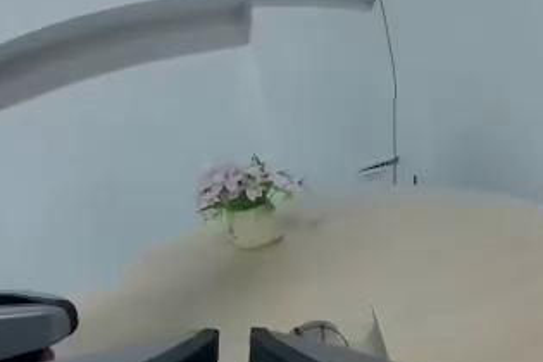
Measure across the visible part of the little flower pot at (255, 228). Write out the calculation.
Physical size ≈ 9.5 cm
Opposite edges: (230, 233), (277, 224)
Size in the image = √((277 − 230)² + (233 − 224)²) = 48 px
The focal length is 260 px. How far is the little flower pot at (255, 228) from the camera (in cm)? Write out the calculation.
Distance = focal length × physical size ÷ size in the image = 260 × 9.5 ÷ 48 = 51.5 cm
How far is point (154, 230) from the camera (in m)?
1.009
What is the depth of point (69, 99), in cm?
83.1
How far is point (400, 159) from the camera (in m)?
1.188
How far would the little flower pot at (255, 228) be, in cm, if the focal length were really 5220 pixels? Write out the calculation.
Distance = focal length × physical size ÷ size in the image = 5220 × 9.5 ÷ 48 = 1033.1 cm
